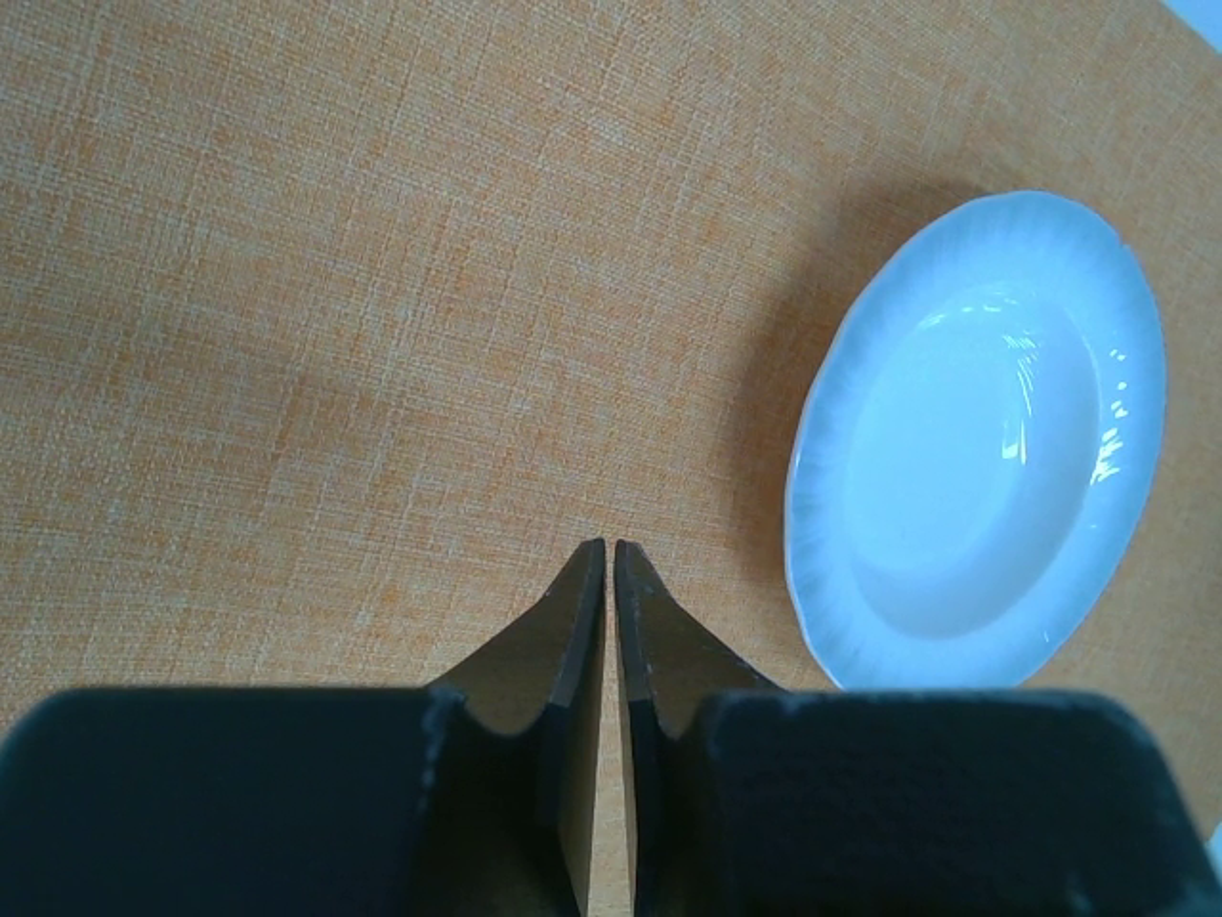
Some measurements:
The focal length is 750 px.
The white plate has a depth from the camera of 33 centimeters.
